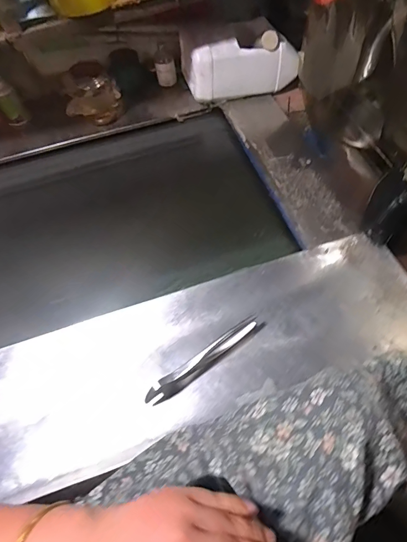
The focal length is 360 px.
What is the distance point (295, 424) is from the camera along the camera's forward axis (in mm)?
377

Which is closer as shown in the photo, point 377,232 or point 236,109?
point 377,232

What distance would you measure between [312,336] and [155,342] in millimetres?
245

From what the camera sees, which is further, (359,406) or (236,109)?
(236,109)

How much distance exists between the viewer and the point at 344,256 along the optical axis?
0.615 meters

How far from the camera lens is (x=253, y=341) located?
0.563 m

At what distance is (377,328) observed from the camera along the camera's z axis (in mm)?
543

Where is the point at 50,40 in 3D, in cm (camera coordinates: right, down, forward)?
(-27.8, -42.5, 68.2)

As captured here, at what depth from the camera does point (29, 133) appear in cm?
90.8

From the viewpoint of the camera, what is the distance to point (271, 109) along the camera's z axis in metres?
0.923

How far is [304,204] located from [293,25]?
592 mm

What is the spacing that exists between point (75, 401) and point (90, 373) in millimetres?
42

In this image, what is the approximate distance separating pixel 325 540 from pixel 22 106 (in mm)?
1019

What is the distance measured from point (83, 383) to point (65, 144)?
57.7cm

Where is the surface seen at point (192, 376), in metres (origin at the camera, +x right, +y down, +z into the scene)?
(-0.014, 0.157, 0.545)

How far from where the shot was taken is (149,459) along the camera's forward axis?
459 millimetres

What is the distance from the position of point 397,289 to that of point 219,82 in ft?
2.033

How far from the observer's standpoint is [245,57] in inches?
32.37

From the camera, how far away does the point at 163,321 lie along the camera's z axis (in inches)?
23.09

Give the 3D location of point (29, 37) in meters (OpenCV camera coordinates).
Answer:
(-0.301, -0.406, 0.648)

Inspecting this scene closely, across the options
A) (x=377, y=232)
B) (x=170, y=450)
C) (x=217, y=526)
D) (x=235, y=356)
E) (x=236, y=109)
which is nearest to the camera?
(x=217, y=526)

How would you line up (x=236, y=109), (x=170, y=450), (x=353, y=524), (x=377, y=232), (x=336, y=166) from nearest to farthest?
(x=353, y=524), (x=170, y=450), (x=377, y=232), (x=336, y=166), (x=236, y=109)

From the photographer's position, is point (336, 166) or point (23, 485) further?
point (336, 166)
